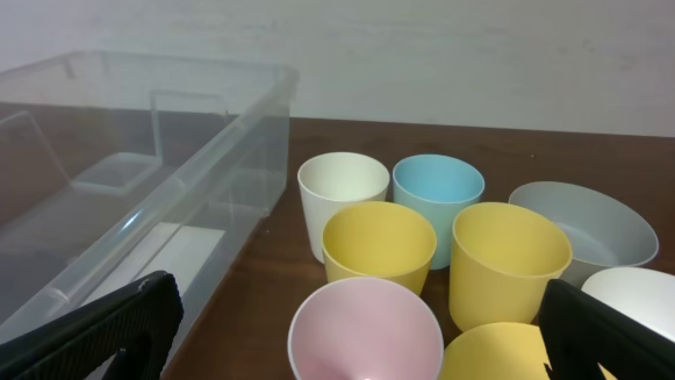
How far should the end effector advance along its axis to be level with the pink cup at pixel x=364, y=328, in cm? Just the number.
9.6
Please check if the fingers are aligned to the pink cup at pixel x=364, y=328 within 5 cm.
no
